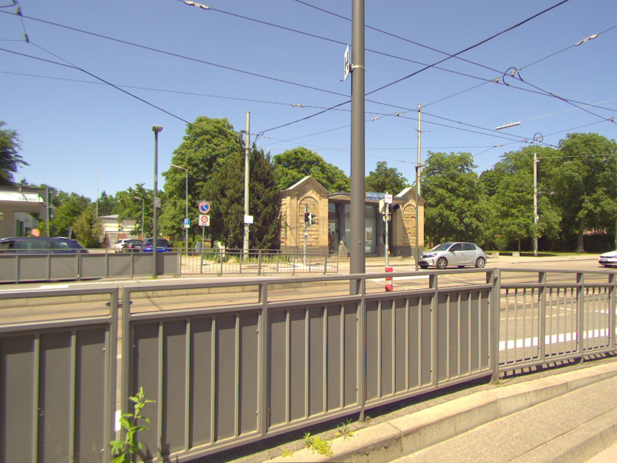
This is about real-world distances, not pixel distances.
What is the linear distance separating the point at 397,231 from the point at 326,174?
64.8 ft

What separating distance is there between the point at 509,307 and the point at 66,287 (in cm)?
992

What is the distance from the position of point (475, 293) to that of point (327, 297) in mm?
4198

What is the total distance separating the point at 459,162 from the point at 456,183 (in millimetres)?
2718

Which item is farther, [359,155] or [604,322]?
[604,322]

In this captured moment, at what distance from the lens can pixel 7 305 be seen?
26.7 ft

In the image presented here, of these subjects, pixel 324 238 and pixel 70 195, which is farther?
pixel 70 195

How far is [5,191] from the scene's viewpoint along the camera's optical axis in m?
17.5

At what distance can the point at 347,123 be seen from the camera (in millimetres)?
2764

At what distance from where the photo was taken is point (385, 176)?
133 ft

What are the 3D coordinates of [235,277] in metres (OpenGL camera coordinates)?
(-2.20, -1.33, -11.50)

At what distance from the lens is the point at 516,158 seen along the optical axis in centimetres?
4986

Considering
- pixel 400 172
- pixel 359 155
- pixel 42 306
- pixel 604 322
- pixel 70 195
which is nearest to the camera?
pixel 359 155

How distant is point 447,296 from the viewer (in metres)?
9.71

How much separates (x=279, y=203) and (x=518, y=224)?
87.6ft

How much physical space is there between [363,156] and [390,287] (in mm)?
9526

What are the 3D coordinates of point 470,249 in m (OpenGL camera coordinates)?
(8.86, -0.95, -20.63)

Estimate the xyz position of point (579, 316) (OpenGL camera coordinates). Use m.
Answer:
(4.99, -1.51, -6.91)

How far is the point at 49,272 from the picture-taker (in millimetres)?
10930

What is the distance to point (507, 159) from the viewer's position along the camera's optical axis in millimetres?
51526

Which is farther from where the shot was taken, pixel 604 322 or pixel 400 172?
pixel 400 172

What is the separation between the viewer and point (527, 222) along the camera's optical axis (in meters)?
38.5

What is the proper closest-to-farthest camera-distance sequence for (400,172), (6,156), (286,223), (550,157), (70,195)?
1. (286,223)
2. (6,156)
3. (400,172)
4. (550,157)
5. (70,195)
